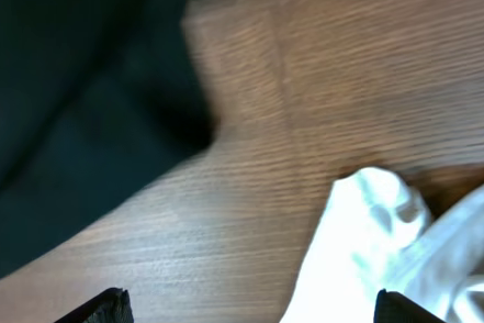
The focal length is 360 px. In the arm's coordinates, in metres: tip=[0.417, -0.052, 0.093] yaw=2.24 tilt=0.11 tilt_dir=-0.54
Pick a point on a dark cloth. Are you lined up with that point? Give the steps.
Dark cloth: pixel (56, 112)
Going straight down, the gripper lands at: (274, 153)
Error right in the picture ≈ -0.118 m
Error up in the picture ≈ 0.018 m
Picture right, in the arm's axes = (cos(yaw), sin(yaw)) = (cos(2.24), sin(2.24)) = (-0.620, 0.784)
Picture up, in the arm's axes = (-sin(yaw), cos(yaw)) = (-0.784, -0.620)
Move = error right * picture right + error up * picture up = -0.118 * (-0.620, 0.784) + 0.018 * (-0.784, -0.620) = (0.059, -0.104) m
Goal = tip + move = (0.417, -0.052) + (0.059, -0.104) = (0.476, -0.156) m
Length of the move = sqrt(0.059^2 + (-0.104)^2) = 0.120 m
Lined up (within 0.02 m)? 0.120 >= 0.02, so no
